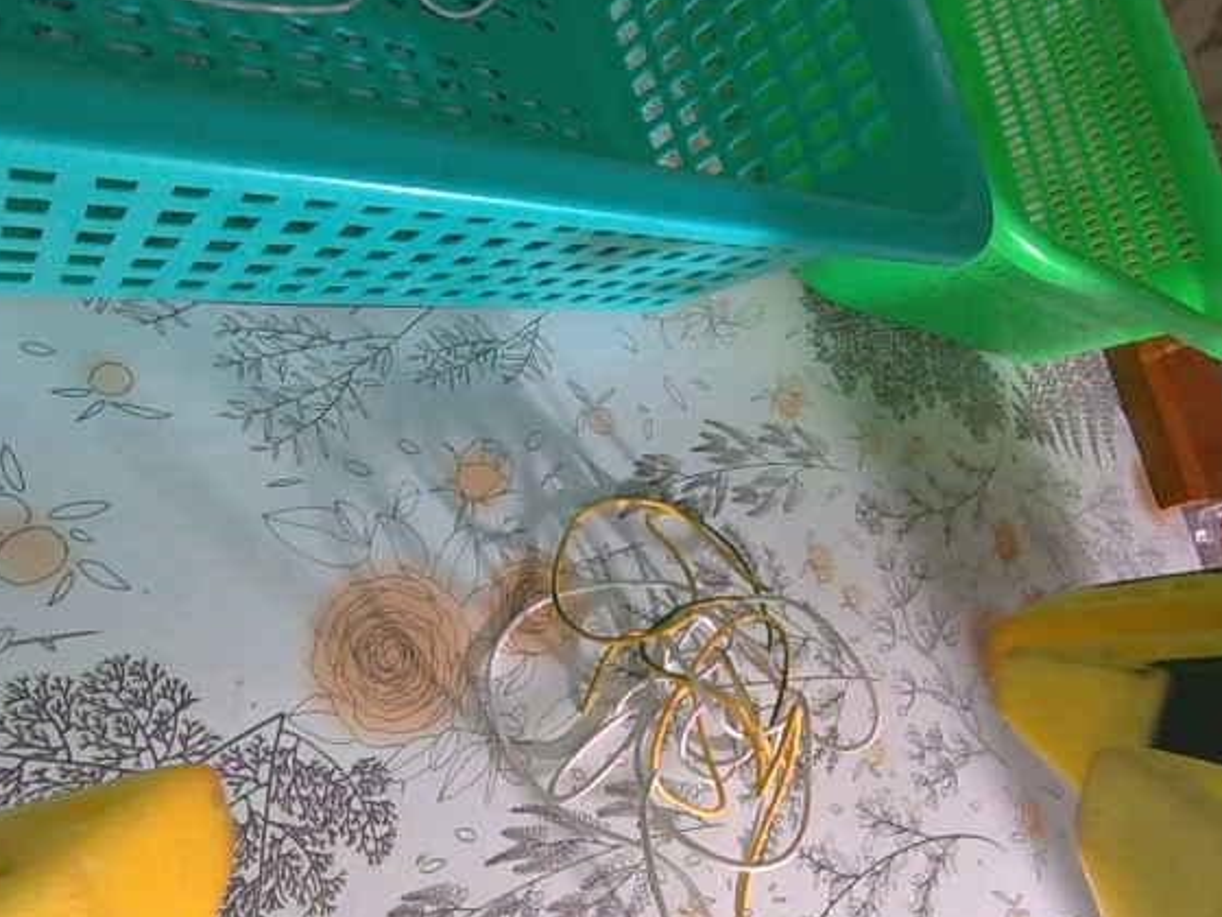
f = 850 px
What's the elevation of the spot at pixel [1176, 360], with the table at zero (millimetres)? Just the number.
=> 18
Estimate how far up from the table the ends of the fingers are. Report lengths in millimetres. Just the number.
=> 122
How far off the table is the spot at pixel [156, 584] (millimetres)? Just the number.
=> 0
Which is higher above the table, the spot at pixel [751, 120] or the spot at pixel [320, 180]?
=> spot at pixel [320, 180]
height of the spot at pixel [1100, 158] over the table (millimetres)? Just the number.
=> 57
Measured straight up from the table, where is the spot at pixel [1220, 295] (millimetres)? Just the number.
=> 88
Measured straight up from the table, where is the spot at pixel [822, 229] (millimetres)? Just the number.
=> 105
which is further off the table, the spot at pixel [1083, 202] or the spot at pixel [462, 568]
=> spot at pixel [1083, 202]
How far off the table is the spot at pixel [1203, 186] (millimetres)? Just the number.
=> 94
